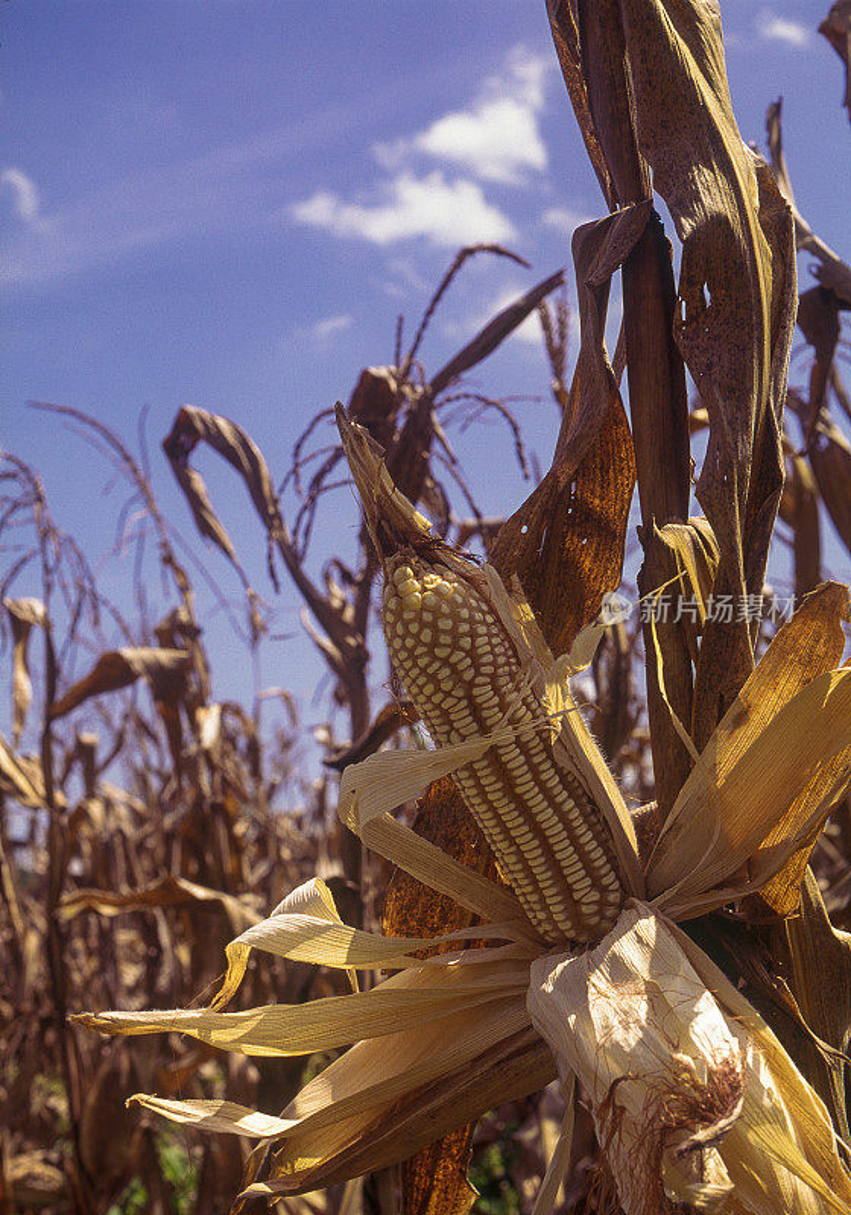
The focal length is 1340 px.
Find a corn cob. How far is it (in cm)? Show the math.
Pixel: (517, 766)
Endpoints: (401, 553), (596, 939)
Size in the image = √((596 − 401)² + (939 − 553)²) = 432 px
True size ≈ 16.5 cm
Distance = focal length × true size / size in the image = 1340 × 16.5 / 432 = 51.2 cm
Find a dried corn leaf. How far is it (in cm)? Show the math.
Pixel: (336, 1010)
Endpoints: (81, 1022), (525, 983)
Size in the image = √((525 − 81)² + (1022 − 983)²) = 446 px
True size ≈ 17.2 cm
Distance = focal length × true size / size in the image = 1340 × 17.2 / 446 = 51.7 cm
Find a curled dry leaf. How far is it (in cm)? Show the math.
Pixel: (582, 462)
Endpoints: (555, 653), (622, 210)
Size in the image = √((622 − 555)² + (653 − 210)²) = 448 px
True size ≈ 19.4 cm
Distance = focal length × true size / size in the image = 1340 × 19.4 / 448 = 58.0 cm
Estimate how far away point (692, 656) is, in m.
0.57
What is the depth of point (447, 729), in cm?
50.7
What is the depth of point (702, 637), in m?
0.55
